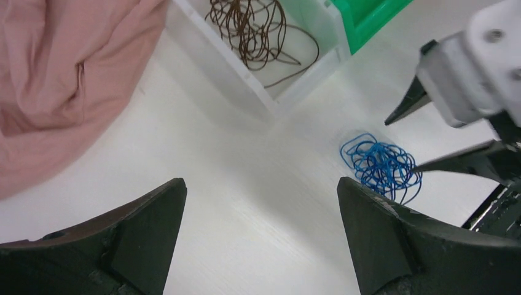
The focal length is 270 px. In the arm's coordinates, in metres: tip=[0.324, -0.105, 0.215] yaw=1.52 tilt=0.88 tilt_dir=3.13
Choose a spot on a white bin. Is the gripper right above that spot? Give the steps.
White bin: pixel (313, 15)
Where the gripper would land: (270, 161)
Gap right in the picture ≈ 0.051 m
Gap up in the picture ≈ 0.169 m
Picture right, in the arm's axes = (cos(yaw), sin(yaw)) = (cos(1.52), sin(1.52)) = (0.051, 0.999)
Picture up, in the arm's axes = (-sin(yaw), cos(yaw)) = (-0.999, 0.051)
Move = gap right * picture right + gap up * picture up = 0.051 * (0.051, 0.999) + 0.169 * (-0.999, 0.051) = (-0.166, 0.060) m
Target = tip + move = (0.324, -0.105) + (-0.166, 0.060) = (0.158, -0.045) m
Distance to move = sqrt((-0.166)^2 + 0.060^2) = 0.177 m
Lined up (within 0.02 m)? 0.177 >= 0.02, so no
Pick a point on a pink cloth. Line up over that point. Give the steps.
Pink cloth: pixel (78, 43)
Where the gripper would land: (270, 161)
Gap right in the picture ≈ -0.233 m
Gap up in the picture ≈ 0.147 m
Picture right, in the arm's axes = (cos(yaw), sin(yaw)) = (cos(1.52), sin(1.52)) = (0.051, 0.999)
Picture up, in the arm's axes = (-sin(yaw), cos(yaw)) = (-0.999, 0.051)
Move = gap right * picture right + gap up * picture up = -0.233 * (0.051, 0.999) + 0.147 * (-0.999, 0.051) = (-0.159, -0.225) m
Target = tip + move = (0.324, -0.105) + (-0.159, -0.225) = (0.165, -0.330) m
Distance to move = sqrt((-0.159)^2 + (-0.225)^2) = 0.276 m
Already lined up (within 0.02 m)? 0.276 >= 0.02, so no
